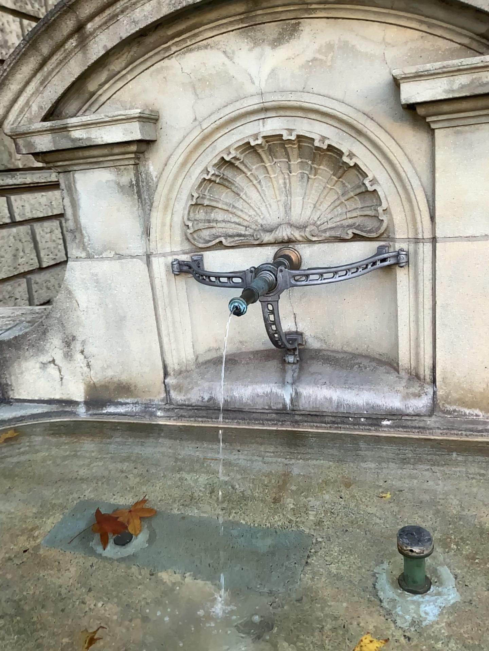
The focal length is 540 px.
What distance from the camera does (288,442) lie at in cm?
190

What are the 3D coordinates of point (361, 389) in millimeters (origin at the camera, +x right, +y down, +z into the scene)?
(383, 229, 1749)

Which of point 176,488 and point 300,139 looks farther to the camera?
point 176,488

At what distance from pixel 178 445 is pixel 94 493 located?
380 mm

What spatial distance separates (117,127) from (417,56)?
0.88 meters

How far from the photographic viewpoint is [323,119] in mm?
1558

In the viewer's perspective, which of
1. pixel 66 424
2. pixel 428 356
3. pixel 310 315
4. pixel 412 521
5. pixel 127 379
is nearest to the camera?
pixel 412 521

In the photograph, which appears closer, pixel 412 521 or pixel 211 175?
pixel 412 521

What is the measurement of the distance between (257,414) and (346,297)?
51 cm

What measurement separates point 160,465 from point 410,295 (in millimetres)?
1093

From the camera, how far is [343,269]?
61.5 inches

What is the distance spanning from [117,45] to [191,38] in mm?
218

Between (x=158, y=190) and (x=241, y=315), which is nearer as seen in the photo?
(x=158, y=190)

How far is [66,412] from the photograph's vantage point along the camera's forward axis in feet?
6.90

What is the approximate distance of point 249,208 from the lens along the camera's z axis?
1820 millimetres

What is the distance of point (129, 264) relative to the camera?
6.08ft

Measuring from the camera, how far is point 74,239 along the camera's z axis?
189 cm

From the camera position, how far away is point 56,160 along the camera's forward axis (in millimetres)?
1764

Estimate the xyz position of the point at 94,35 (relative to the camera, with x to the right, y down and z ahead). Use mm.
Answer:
(-431, -819, 1564)

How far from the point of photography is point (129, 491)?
2025 mm

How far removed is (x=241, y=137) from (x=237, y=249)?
1.23ft

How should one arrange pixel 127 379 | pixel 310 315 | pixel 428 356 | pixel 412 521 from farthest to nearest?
pixel 127 379 → pixel 310 315 → pixel 428 356 → pixel 412 521

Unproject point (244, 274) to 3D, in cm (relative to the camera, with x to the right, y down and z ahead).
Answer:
(0, -14, 167)
